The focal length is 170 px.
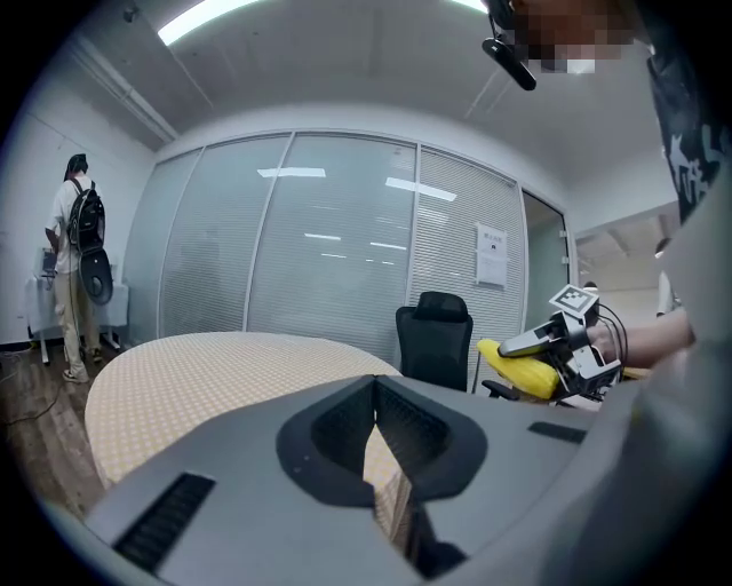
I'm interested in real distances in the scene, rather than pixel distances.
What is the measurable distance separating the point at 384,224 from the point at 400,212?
15.9 cm

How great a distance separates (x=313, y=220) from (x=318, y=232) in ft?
0.334

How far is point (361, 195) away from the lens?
1.146 metres

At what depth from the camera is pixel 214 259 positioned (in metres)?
1.046

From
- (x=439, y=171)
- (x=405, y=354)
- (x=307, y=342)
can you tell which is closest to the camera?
(x=307, y=342)

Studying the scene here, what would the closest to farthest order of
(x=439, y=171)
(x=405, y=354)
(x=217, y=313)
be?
(x=405, y=354)
(x=217, y=313)
(x=439, y=171)

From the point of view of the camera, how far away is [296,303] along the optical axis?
3.577 feet

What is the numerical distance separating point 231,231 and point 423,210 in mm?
1449

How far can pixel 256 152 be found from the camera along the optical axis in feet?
3.593

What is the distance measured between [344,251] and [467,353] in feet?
3.392

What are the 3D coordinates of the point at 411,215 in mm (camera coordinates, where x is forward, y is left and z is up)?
(1167, -307, 557)

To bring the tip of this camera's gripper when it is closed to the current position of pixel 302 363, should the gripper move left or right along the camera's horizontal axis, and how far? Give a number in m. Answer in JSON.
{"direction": "left", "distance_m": 0.259}

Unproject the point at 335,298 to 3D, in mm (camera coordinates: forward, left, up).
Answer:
(1110, 214, -34)

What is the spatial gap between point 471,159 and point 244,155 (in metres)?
2.042

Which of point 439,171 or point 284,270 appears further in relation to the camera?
point 439,171

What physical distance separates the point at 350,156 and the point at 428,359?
1567 mm

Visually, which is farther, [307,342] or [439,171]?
[439,171]

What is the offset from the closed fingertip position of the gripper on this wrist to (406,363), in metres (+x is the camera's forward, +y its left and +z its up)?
(0.832, -0.211, -0.352)

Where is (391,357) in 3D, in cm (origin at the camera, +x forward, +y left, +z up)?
(112.5, -15.7, -43.9)

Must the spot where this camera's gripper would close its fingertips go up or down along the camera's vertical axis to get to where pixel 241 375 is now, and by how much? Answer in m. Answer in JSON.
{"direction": "down", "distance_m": 0.195}

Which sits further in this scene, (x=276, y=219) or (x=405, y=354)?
(x=276, y=219)

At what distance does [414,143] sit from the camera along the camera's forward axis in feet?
3.859

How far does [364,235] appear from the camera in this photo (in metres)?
1.138

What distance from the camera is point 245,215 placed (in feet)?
3.529

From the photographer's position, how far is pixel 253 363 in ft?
1.695

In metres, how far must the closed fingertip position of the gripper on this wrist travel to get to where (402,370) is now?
0.936

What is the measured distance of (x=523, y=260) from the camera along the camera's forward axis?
1.236 m
